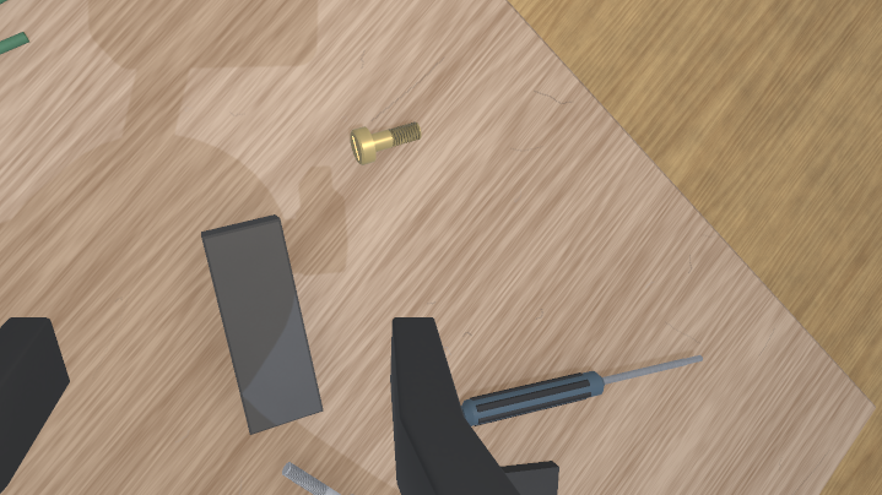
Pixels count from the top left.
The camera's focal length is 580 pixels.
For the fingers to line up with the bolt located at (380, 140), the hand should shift 35 millimetres right.
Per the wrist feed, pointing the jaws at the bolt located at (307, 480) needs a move down.
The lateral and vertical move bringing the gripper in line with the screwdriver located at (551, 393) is 115 millimetres right and 126 millimetres down.
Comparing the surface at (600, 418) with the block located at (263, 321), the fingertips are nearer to the block located at (263, 321).
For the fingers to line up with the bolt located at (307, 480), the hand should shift 4 millimetres right.
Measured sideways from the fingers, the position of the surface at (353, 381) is 23 millimetres right.
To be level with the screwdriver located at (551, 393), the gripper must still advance 109 millimetres.
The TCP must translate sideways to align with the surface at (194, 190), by 39 millimetres left.
